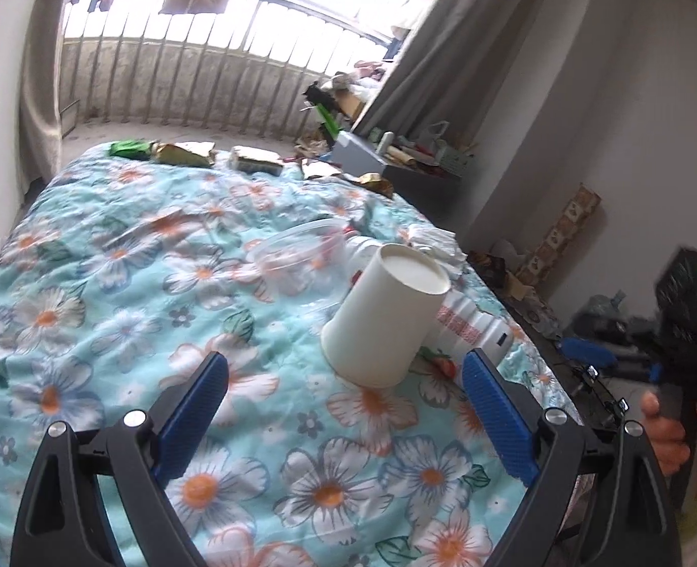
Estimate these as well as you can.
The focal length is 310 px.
<question>Is point (271,27) at a shallower depth than the paper cup seen at (386,323)? Return a boolean.</question>
<answer>false</answer>
<question>Is it the case that the floral quilt seen at (91,303) is closer to the camera than the barred balcony railing seen at (193,84)? Return a boolean.</question>
<answer>true</answer>
<question>how far away is point (577,395) from the camera in this shot
Give it in centimeters.</question>
<answer>120.5</answer>
<question>Give the depth of point (382,334) relative to the camera. Give it in centimeters.</question>
<answer>20.0</answer>
<question>Depth-wise, which is further back, point (102,175) or point (155,46)?</question>
<answer>point (155,46)</answer>
